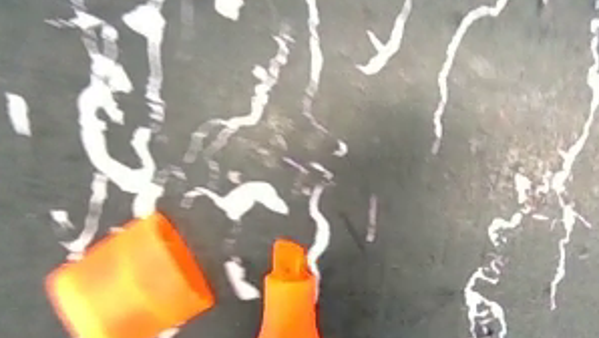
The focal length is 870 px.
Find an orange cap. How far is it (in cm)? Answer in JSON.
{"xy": [127, 292], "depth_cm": 20.6}
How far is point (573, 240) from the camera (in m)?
0.214
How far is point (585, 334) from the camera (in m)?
0.217
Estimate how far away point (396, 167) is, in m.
0.214
